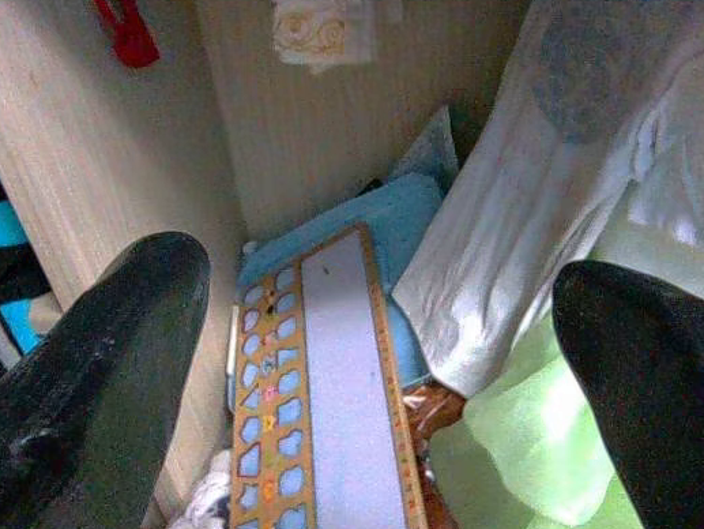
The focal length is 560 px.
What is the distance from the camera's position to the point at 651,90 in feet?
1.102

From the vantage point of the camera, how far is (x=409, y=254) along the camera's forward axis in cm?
60.8

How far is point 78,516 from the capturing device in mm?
61

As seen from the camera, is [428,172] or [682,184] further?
[428,172]

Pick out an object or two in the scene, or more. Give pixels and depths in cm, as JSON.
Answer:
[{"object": "colourful puzzle board", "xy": [324, 405], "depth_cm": 55.0}]

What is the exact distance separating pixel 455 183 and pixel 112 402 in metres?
0.518

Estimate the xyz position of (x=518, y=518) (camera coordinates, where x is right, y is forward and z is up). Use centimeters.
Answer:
(11.9, 40.5, -18.2)

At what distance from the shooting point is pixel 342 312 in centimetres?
60.4

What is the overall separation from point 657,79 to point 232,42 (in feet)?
1.492

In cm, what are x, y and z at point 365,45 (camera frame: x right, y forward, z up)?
(1.1, 45.8, 18.3)

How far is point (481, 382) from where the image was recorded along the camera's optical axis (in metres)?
0.499

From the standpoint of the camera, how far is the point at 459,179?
55.0 cm

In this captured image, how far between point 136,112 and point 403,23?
29.6 cm

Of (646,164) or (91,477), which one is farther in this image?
(646,164)

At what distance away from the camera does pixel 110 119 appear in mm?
443

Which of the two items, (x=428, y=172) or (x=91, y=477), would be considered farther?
(x=428, y=172)

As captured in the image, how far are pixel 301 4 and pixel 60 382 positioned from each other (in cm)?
43.1

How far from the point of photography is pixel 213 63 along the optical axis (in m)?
0.638
